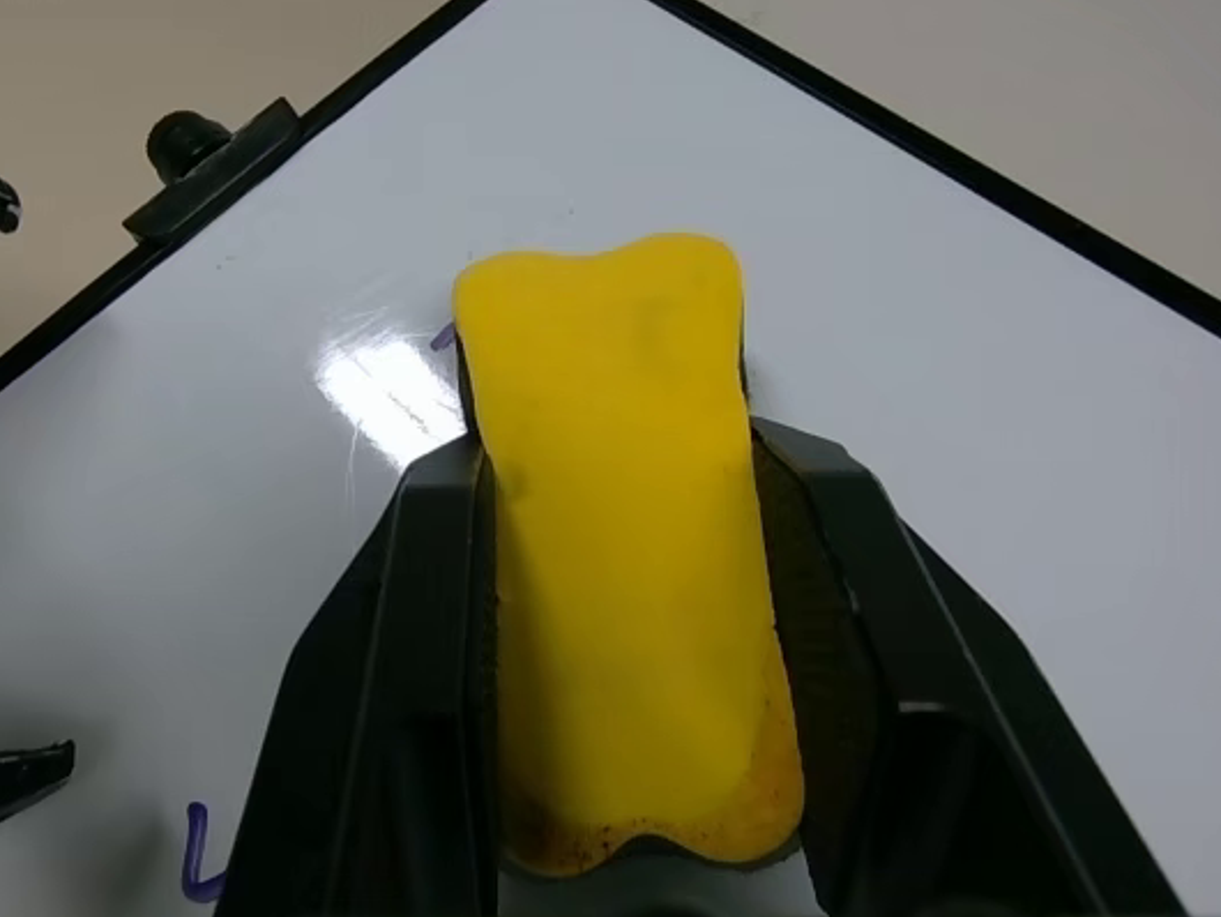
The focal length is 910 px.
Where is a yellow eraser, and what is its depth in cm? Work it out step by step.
Location: (625, 540)
Edge pixels: (602, 252), (656, 835)
Size in pixels = √((656 − 602)² + (835 − 252)²) = 585 px
Physical size ≈ 6.2 cm
Distance from the camera = focal length × physical size ÷ size in pixels = 910 × 6.2 ÷ 585 = 9.6 cm
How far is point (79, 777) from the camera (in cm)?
10.7
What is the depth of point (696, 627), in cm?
8.7
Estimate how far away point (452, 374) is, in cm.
12.7
